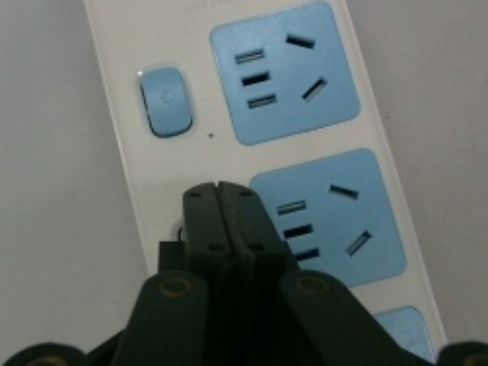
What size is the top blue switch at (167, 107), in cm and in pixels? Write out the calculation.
Real size ≈ 2.0 cm
Edges: (158, 68), (175, 136)
Size in the image = √((175 - 158)² + (136 - 68)²) = 70 px
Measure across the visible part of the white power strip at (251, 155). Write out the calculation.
Real size ≈ 7.0 cm
Edges: (130, 190), (379, 120)
Size in the image = √((379 - 130)² + (190 - 120)²) = 259 px
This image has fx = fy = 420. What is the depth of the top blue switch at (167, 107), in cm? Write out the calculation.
Distance from the camera = focal length · real size / size in the image = 420 · 2.0 / 70 = 12.0 cm
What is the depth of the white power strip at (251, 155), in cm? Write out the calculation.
Distance from the camera = focal length · real size / size in the image = 420 · 7.0 / 259 = 11.4 cm
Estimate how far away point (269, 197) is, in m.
0.11
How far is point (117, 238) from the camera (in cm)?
14.2
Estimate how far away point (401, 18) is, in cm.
14.6
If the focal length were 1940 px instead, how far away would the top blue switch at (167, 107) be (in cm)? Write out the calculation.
Distance from the camera = focal length · real size / size in the image = 1940 · 2.0 / 70 = 55.4 cm
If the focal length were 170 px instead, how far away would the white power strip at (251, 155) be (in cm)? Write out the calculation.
Distance from the camera = focal length · real size / size in the image = 170 · 7.0 / 259 = 4.6 cm
